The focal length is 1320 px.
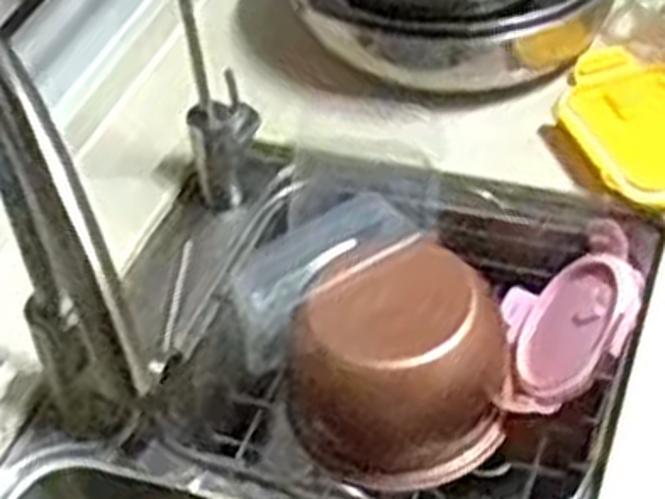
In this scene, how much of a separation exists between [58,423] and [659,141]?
0.508 meters

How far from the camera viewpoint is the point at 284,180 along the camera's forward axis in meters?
1.053

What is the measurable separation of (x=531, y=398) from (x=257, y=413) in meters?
0.205

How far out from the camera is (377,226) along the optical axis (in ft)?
3.261

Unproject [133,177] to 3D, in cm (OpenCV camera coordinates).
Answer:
(-15.8, -5.8, 107.1)

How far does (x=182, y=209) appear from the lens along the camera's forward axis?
1077mm

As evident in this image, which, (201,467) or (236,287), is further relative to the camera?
(236,287)

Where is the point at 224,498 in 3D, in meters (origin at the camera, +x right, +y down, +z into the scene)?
(-0.070, 0.162, 0.885)

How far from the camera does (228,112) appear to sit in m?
1.032

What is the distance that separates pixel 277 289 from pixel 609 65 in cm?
34.1

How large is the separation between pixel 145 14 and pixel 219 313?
0.229 meters

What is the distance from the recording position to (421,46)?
3.468 feet

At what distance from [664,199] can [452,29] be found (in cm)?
21.5

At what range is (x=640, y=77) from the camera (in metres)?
1.061

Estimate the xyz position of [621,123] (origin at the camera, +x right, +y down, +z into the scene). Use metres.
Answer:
(0.233, -0.102, 1.048)

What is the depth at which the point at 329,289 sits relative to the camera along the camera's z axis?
930mm

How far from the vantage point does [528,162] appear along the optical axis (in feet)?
3.349

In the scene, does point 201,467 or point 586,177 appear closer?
point 201,467

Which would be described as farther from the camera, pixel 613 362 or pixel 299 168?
pixel 299 168

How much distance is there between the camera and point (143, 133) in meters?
1.049

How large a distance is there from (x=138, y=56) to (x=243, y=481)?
33.7cm
